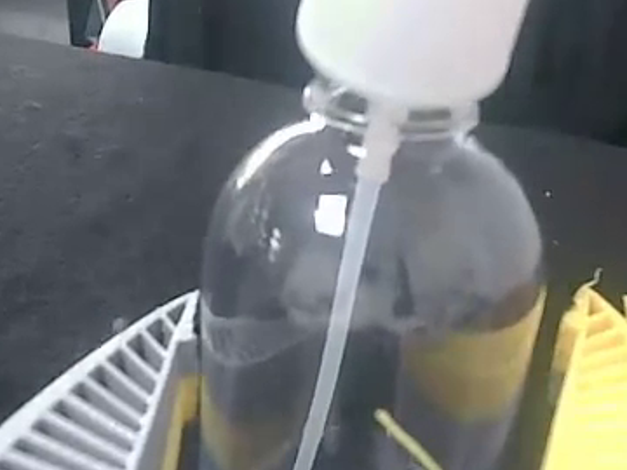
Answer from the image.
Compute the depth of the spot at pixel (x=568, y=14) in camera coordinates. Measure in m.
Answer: ~0.506 metres
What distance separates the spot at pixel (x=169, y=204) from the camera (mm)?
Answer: ~289 millimetres
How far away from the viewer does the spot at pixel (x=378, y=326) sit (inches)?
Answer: ~3.9 inches
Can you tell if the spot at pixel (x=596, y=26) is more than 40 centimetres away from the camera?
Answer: yes
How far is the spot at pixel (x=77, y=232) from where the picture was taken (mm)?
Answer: ~264 millimetres
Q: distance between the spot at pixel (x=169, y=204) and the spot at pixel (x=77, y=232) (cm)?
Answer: ~3.8 centimetres
